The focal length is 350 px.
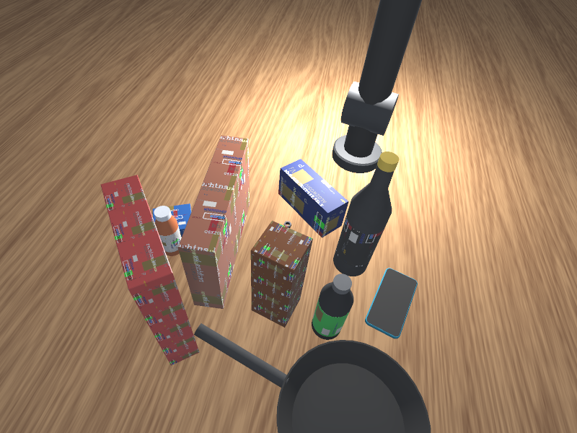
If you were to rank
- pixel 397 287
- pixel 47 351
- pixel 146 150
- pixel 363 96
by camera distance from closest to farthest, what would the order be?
pixel 47 351 < pixel 397 287 < pixel 363 96 < pixel 146 150

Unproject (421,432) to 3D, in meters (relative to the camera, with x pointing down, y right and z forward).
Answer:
(0.337, 0.208, 0.552)

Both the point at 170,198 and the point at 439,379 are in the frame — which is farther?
the point at 170,198

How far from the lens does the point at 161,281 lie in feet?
1.402

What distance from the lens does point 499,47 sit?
158.6 cm

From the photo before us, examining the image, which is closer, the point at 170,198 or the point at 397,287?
the point at 397,287

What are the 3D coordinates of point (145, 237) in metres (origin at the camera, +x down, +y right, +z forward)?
(0.027, -0.185, 0.456)

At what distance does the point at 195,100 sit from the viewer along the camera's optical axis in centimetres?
114.5

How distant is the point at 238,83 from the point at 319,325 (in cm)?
91.6

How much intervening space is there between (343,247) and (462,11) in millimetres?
1797

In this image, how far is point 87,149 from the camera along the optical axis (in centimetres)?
96.0

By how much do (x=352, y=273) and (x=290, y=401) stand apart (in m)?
0.284

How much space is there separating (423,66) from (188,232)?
126.8cm

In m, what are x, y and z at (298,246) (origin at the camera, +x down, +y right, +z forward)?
(0.046, 0.015, 0.548)

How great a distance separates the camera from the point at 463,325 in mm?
710

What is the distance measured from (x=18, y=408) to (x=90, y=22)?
57.50 inches

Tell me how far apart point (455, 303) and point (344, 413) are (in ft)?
1.090

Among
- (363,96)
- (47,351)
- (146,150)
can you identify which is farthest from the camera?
(146,150)

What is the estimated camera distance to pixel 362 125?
884 mm

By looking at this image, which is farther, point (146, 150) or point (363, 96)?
point (146, 150)

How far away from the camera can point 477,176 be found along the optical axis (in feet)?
3.303

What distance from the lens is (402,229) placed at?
858mm

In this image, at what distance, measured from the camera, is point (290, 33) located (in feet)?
4.992
